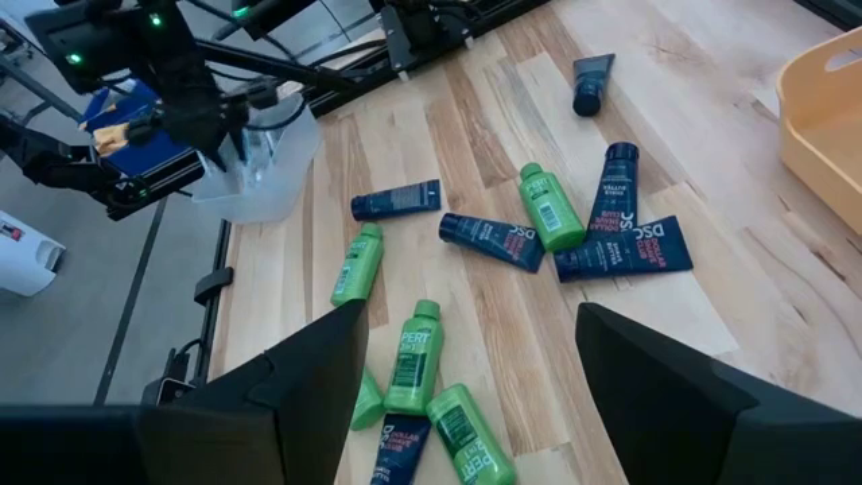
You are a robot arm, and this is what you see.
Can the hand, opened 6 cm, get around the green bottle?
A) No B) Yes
B
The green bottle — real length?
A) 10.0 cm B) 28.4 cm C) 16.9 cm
A
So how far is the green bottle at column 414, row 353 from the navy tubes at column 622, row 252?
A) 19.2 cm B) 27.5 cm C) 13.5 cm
A
